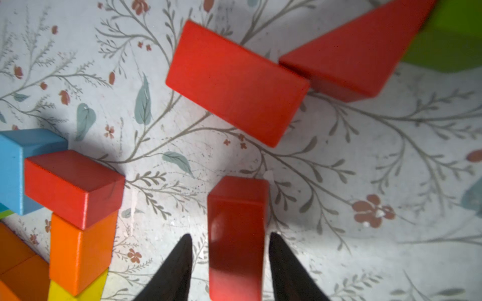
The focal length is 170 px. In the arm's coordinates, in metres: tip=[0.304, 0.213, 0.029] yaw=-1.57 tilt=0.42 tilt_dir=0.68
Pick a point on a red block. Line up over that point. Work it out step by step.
Red block: at (237, 234)
Spot straight below the gripper: (234, 243)
Error right in the picture ≈ 0.005 m
Error up in the picture ≈ 0.014 m
Picture right, in the arm's axes = (cos(yaw), sin(yaw)) = (cos(-1.57), sin(-1.57)) = (0.001, -1.000)
Picture up, in the arm's axes = (-sin(yaw), cos(yaw)) = (1.000, 0.001)
Move = error right × picture right + error up × picture up = 0.005 × (0.001, -1.000) + 0.014 × (1.000, 0.001) = (0.014, -0.005) m
Target = tip + move = (0.304, 0.213) + (0.014, -0.005) = (0.318, 0.208) m
Distance to move = √(0.014² + (-0.005)²) = 0.015 m
Lined up already (within 0.02 m)? 0.015 < 0.02, so yes
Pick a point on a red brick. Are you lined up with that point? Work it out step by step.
Red brick: at (234, 83)
Spot straight below the gripper: (234, 243)
Error right in the picture ≈ 0.002 m
Error up in the picture ≈ 0.080 m
Picture right, in the arm's axes = (cos(yaw), sin(yaw)) = (cos(-1.57), sin(-1.57)) = (0.001, -1.000)
Picture up, in the arm's axes = (-sin(yaw), cos(yaw)) = (1.000, 0.001)
Move = error right × picture right + error up × picture up = 0.002 × (0.001, -1.000) + 0.080 × (1.000, 0.001) = (0.080, -0.002) m
Target = tip + move = (0.304, 0.213) + (0.080, -0.002) = (0.384, 0.211) m
Distance to move = √(0.080² + (-0.002)²) = 0.080 m
Lined up (within 0.02 m)? 0.080 ≥ 0.02, so no
